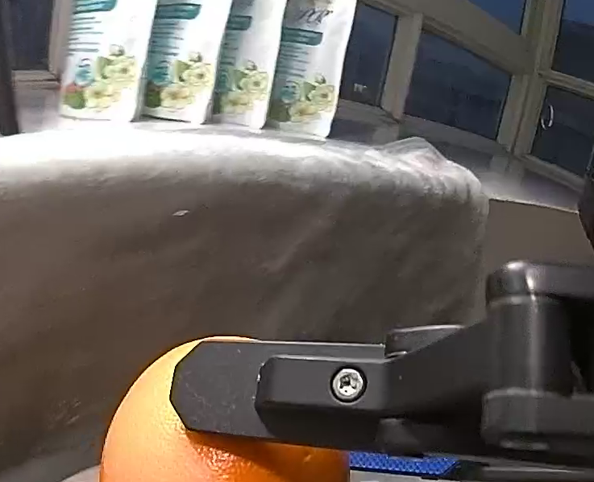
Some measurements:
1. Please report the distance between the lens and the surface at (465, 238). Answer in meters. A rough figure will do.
~0.37 meters
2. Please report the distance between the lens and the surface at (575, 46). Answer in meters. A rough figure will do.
~1.60 meters
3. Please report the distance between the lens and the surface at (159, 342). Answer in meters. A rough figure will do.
~0.24 meters
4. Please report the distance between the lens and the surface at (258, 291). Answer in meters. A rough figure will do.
~0.27 meters
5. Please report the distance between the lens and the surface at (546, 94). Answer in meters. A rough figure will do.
~1.74 meters
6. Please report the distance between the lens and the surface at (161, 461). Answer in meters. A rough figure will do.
~0.09 meters
